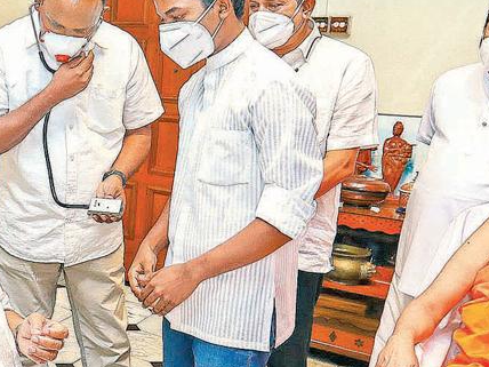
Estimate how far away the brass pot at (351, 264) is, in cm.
298.6
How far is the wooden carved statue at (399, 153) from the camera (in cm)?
311.9
